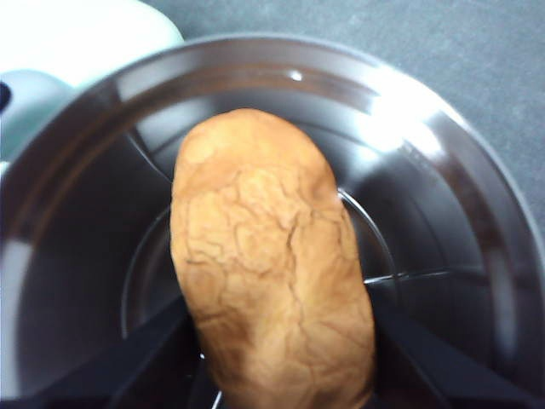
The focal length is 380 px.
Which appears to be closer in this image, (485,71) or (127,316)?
(127,316)

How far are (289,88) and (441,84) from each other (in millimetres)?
178

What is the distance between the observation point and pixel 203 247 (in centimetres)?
10.0

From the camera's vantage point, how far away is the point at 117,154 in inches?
5.42

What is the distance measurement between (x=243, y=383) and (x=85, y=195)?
0.085 metres

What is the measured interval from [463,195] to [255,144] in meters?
0.064

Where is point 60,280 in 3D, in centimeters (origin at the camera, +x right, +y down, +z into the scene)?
(-7.2, 2.6, 12.8)

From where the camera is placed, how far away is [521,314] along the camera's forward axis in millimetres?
100

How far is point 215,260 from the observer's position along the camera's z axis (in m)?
0.099

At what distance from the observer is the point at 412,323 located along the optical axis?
0.093 meters

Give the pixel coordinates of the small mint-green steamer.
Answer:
(94, 32)

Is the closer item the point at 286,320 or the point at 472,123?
the point at 286,320

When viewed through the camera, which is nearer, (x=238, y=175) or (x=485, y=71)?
(x=238, y=175)

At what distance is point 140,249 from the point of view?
15.6 cm

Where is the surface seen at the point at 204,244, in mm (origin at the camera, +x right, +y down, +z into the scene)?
(-19, 11, 100)

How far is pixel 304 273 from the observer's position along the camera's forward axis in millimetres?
97

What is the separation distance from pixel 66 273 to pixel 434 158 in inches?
4.97

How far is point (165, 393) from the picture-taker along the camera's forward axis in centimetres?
8.8

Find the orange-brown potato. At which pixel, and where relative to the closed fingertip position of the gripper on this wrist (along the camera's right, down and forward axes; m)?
(263,263), offset (-0.005, -0.014, -0.027)
